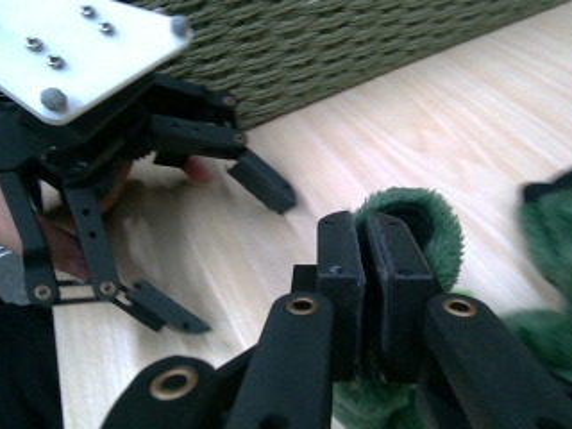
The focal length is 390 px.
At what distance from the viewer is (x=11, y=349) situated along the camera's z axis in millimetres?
295

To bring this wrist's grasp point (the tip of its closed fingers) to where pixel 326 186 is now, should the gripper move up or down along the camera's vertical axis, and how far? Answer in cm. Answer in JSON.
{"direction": "up", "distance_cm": 2.4}

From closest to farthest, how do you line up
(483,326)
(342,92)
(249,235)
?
(483,326)
(249,235)
(342,92)

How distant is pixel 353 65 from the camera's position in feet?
0.930

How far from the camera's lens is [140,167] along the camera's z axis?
0.954ft

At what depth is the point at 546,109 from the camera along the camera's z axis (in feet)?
0.810

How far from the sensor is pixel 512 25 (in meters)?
0.313

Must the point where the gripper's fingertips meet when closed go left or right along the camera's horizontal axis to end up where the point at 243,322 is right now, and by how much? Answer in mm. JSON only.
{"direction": "left", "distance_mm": 39}

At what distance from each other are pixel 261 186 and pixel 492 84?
0.190 metres

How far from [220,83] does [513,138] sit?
0.192 metres

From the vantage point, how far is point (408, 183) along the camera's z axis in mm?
231

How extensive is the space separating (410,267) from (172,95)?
0.169 metres

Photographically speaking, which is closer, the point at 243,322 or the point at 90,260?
the point at 90,260

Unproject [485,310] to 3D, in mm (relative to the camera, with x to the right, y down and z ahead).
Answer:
(35, 17, 66)

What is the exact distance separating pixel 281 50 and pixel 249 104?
0.042 metres

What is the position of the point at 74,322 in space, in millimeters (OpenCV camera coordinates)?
(-114, 59, 220)

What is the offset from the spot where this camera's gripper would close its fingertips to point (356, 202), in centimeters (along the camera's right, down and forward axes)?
(2.4, -1.3, 12.0)

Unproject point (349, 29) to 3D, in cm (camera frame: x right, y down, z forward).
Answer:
(4.4, -12.7, 26.3)

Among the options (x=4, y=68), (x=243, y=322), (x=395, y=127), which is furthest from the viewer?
(x=395, y=127)

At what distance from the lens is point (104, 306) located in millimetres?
222

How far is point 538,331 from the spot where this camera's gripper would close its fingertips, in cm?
9.1

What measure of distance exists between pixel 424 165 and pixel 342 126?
0.068 meters

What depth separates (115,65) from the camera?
5.46 inches

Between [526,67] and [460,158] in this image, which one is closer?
[460,158]

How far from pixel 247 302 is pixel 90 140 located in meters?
0.106

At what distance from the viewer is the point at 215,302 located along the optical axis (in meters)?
0.209

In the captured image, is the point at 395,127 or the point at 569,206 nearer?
the point at 569,206
